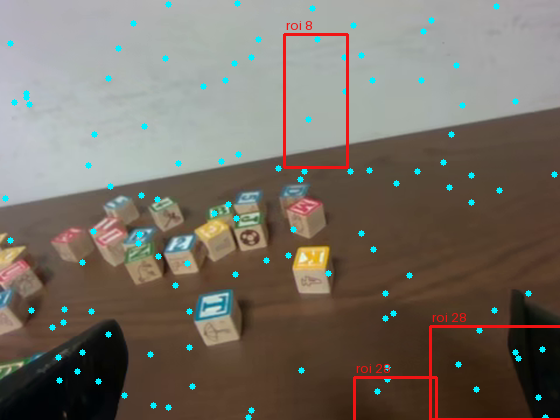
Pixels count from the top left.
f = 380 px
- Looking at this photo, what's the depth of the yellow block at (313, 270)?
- Maybe 0.330 metres.
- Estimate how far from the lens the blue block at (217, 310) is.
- That's 0.310 metres.
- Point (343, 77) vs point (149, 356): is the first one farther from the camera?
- yep
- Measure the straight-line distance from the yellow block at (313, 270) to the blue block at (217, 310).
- Somewhere around 0.087 metres.
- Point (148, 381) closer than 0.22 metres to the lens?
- nope
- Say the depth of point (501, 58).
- 0.528 metres.
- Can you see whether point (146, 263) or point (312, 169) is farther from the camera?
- Point (312, 169) lies farther out.
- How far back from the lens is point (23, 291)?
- That's 0.436 metres.
